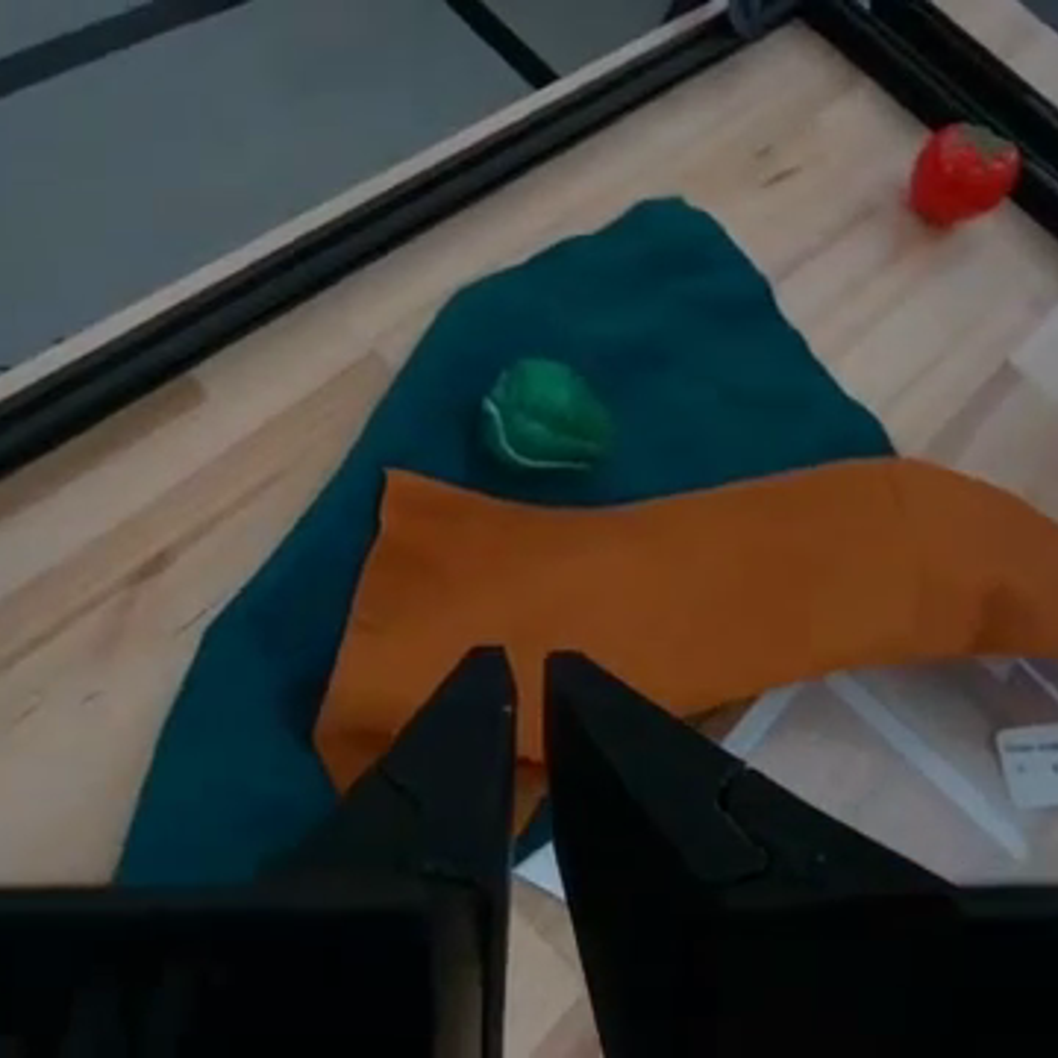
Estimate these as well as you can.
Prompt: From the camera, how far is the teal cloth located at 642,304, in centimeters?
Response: 48.3 centimeters.

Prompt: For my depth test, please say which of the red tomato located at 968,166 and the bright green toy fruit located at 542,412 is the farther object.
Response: That's the red tomato.

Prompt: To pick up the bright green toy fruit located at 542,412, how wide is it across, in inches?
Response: Approximately 2.1 inches.

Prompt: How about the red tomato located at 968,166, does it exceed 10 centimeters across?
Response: No

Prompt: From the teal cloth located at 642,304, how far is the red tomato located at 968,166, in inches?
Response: It comes to 8.9 inches.

